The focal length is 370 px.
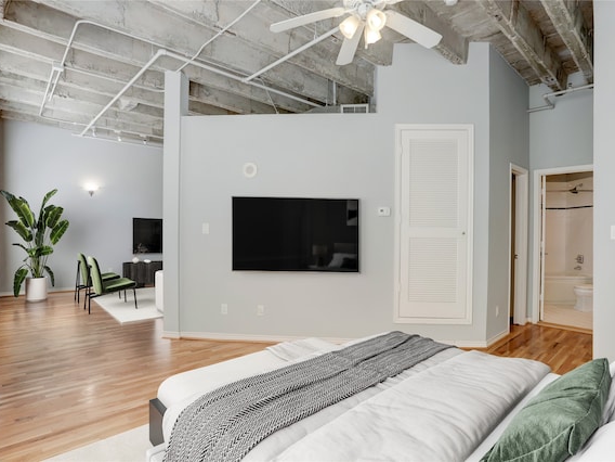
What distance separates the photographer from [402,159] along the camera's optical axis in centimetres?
397

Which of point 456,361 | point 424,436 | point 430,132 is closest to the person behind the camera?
point 424,436

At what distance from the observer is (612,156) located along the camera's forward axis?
2787mm

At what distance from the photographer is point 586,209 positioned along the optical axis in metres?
6.53

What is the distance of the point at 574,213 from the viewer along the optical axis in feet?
21.9

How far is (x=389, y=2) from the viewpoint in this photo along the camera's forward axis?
2.04 metres

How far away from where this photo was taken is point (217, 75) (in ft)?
15.4

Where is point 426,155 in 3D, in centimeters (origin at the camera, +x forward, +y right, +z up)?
(395, 127, 80)

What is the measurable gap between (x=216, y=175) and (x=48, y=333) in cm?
267

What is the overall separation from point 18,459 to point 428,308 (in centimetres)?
346

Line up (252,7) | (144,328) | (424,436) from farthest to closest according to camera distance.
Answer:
(144,328) → (252,7) → (424,436)

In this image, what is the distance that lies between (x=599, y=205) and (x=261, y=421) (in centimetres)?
302

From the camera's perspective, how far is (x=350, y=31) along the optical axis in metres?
2.26

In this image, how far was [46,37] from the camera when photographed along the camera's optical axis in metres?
3.61

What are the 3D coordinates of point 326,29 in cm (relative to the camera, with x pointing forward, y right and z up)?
(353, 18, 190)

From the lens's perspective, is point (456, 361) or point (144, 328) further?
point (144, 328)

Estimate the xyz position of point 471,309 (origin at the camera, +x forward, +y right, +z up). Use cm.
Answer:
(392, 174, -83)

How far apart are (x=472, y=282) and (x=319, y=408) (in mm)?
3078

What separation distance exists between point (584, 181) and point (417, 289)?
15.6 ft

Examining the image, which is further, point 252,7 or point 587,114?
point 587,114

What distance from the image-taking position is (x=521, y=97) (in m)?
4.66

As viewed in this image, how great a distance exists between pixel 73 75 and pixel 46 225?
8.88 feet
